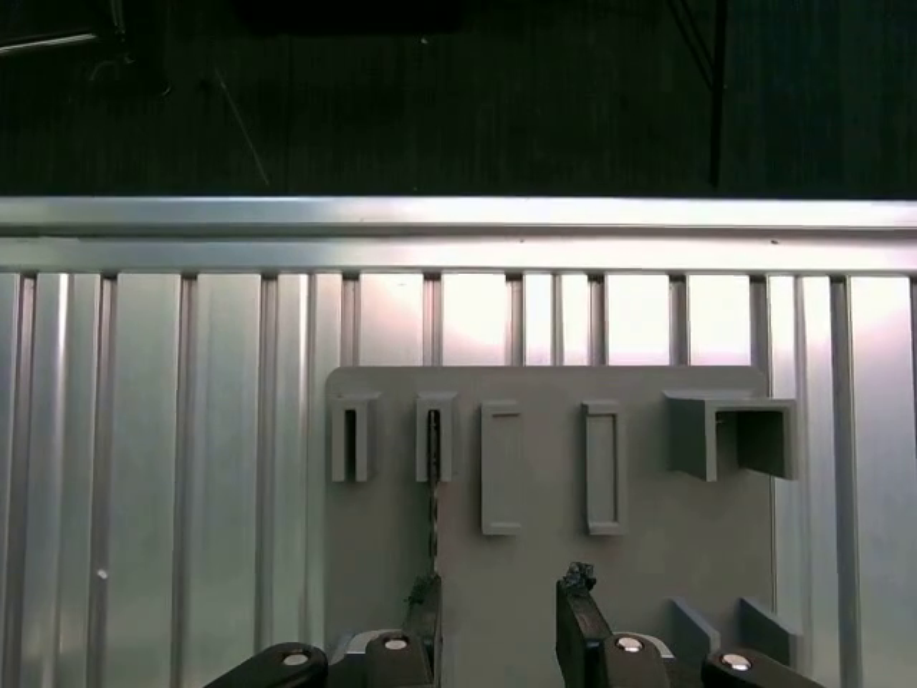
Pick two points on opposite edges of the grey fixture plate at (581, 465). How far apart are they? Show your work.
True span ≈ 20.7 cm
Edge pixels: (328, 527), (771, 527)
Apparent span = 771 - 328 = 443 px
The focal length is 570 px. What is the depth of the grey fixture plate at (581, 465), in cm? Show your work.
Distance = focal length × true span / apparent span = 570 × 20.7 / 443 = 26.6 cm
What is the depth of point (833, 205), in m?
0.277
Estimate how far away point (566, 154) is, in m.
1.081
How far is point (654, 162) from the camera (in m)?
1.081
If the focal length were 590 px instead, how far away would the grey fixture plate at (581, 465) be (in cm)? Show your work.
Distance = focal length × true span / apparent span = 590 × 20.7 / 443 = 27.6 cm
